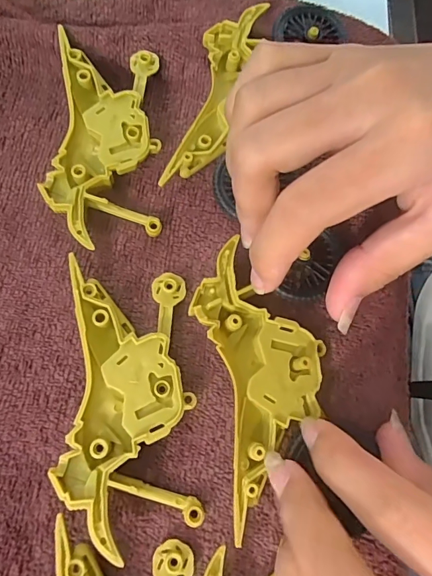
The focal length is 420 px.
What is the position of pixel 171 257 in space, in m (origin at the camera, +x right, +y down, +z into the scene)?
(-0.020, -0.014, 0.187)

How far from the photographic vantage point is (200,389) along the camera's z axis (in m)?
0.17

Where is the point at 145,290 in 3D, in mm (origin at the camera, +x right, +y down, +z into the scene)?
(-31, 1, 181)

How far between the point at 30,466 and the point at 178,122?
6.49 inches

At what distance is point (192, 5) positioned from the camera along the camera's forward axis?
216mm

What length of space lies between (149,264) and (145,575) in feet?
0.38

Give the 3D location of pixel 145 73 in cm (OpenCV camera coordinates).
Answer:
(-3.4, -10.4, 19.7)

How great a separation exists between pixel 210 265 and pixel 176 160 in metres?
0.05

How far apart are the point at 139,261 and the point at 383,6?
20.1 centimetres

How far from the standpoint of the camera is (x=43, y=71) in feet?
0.68

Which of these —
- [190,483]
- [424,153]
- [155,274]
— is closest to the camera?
[424,153]

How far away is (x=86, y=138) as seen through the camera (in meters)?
0.19

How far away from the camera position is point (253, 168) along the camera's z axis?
5.37 inches

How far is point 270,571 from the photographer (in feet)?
0.52

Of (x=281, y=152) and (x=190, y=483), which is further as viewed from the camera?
(x=190, y=483)

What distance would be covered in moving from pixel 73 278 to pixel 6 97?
108mm

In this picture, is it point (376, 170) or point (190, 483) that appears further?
point (190, 483)

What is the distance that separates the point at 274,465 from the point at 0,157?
179mm

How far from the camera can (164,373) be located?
165 millimetres

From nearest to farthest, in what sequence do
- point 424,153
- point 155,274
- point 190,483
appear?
point 424,153 → point 190,483 → point 155,274

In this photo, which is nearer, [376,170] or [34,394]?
[376,170]

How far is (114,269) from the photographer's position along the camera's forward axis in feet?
0.60

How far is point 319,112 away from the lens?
130 mm
